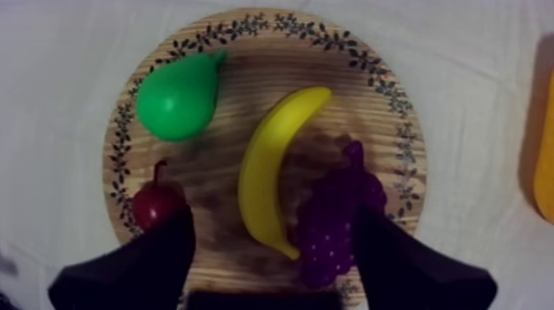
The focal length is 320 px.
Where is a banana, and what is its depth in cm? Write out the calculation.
Position in the image: (272, 165)
Endpoints: (263, 243), (293, 93)
Size in pixels = √((293 - 263)² + (243 - 93)²) = 153 px
True size ≈ 12.7 cm
Depth = focal length · true size / size in pixels = 320 · 12.7 / 153 = 26.6 cm
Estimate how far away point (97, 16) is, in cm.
28.6
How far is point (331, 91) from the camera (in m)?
0.275
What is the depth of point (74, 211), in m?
0.294
